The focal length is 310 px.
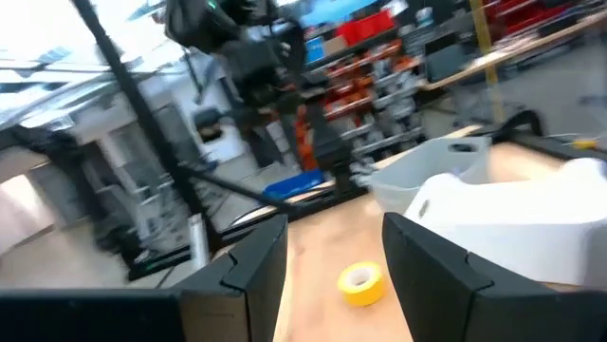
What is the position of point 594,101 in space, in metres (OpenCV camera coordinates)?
(2.511, -0.622, 2.620)

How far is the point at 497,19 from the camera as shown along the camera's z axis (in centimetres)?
435.1

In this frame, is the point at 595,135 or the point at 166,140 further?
the point at 595,135

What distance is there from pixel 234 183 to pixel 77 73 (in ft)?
14.50

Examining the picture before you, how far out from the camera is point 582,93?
2858 mm

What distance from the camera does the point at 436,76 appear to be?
2.10 m

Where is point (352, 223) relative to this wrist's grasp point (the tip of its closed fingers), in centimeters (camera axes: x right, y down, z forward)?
(8.6, 8.5, 51.3)

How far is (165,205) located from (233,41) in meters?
3.84

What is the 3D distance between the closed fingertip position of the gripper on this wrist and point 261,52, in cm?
28.3

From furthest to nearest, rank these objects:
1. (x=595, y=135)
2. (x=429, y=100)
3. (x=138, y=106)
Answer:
1. (x=429, y=100)
2. (x=595, y=135)
3. (x=138, y=106)

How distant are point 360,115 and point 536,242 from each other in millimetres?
2105

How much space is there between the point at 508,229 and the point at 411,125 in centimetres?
206.2

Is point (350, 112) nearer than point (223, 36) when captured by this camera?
No

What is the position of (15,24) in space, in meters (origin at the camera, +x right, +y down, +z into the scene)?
(-2.981, -1.532, 3.124)

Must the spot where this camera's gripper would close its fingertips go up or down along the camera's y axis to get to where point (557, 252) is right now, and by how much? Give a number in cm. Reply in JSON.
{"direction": "down", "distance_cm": 5.9}

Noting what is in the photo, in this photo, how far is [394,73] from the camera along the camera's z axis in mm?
2162

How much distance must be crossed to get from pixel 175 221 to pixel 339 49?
2.78 metres

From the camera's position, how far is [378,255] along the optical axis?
0.49 m

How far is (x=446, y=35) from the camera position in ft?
6.72

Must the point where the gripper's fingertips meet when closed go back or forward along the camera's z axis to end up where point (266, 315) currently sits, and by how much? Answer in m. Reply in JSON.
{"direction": "back", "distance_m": 0.035}

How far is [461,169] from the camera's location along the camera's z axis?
59.6cm

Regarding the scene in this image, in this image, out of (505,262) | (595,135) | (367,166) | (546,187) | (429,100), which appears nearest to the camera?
(505,262)

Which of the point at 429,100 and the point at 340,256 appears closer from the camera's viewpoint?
the point at 340,256

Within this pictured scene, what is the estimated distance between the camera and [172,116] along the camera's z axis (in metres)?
4.98

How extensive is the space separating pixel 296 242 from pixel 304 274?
0.393ft

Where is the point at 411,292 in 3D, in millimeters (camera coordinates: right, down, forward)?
(29, 33, 83)

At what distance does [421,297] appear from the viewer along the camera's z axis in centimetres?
7.7
